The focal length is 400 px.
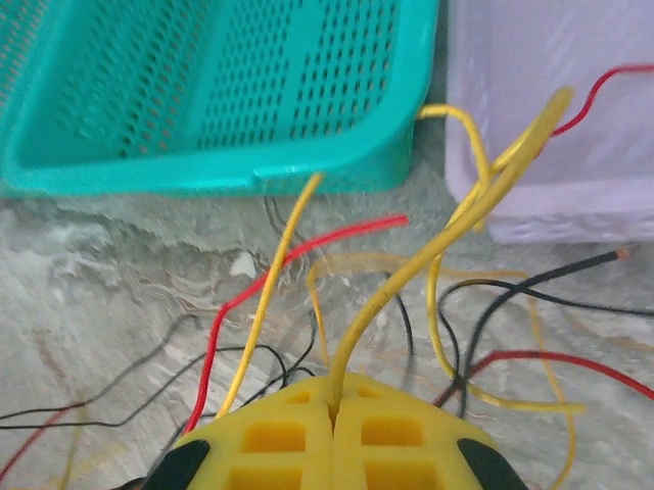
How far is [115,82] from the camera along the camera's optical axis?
0.944ft

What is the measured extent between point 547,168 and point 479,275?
0.064 metres

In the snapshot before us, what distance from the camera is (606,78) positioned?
7.92 inches

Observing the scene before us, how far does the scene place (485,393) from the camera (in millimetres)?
187

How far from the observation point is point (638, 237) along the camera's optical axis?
0.558ft

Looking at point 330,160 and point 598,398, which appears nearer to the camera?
point 330,160

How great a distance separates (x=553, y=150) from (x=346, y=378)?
17.8 cm

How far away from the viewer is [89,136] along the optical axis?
0.892ft

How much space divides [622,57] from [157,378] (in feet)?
1.102

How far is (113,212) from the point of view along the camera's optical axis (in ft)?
1.152

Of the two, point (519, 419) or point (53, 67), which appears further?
point (53, 67)

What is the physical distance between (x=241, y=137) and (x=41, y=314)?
0.245 m

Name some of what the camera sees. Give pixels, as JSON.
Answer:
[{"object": "yellow cable", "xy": [429, 250]}]

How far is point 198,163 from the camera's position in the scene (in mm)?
163

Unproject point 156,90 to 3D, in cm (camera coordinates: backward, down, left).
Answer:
(-31.4, -12.3, 13.6)

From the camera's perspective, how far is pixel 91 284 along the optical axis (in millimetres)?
335

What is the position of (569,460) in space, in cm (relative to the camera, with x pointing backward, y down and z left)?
(-16.6, 9.1, -10.2)

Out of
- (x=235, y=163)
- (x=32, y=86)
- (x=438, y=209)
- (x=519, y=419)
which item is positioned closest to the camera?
(x=235, y=163)
